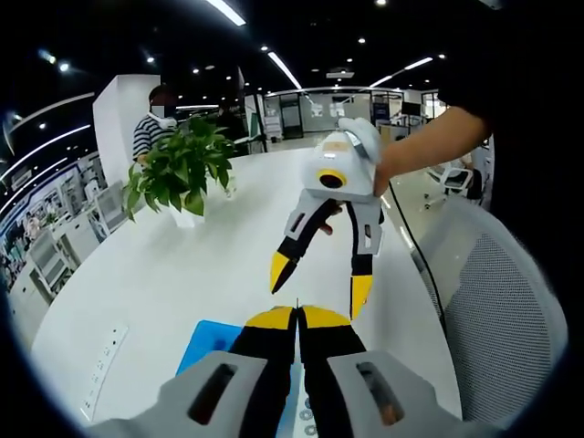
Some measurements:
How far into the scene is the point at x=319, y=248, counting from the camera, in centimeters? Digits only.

42.5

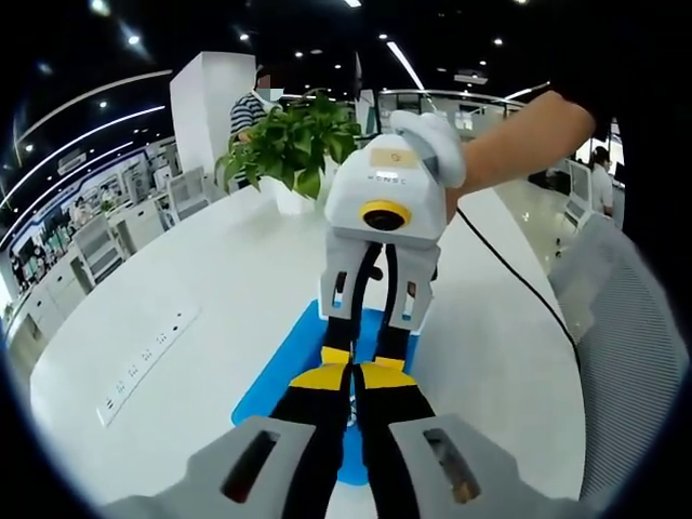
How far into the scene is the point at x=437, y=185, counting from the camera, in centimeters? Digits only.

11.1

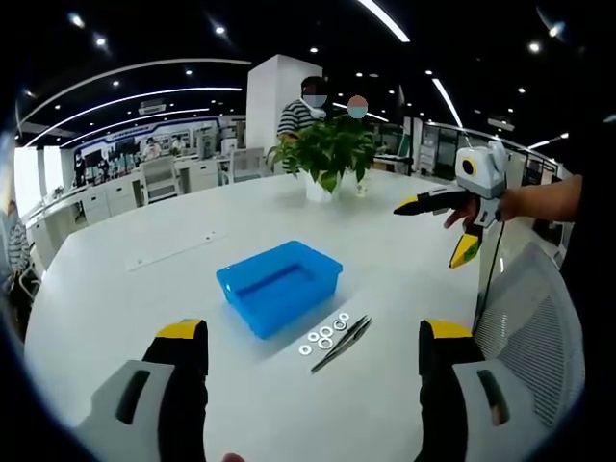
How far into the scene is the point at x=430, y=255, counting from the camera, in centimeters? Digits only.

44.6

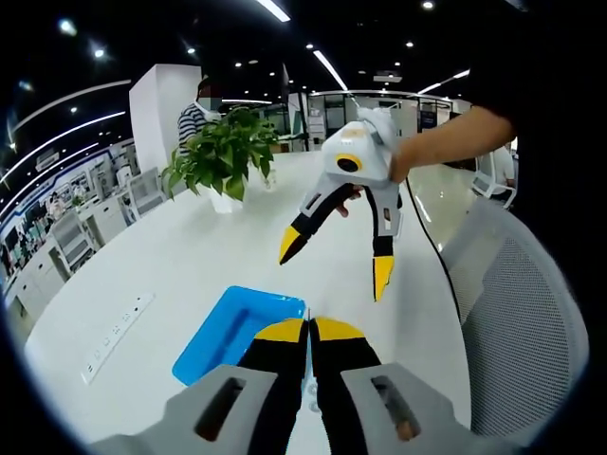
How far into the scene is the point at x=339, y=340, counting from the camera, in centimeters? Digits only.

8.0

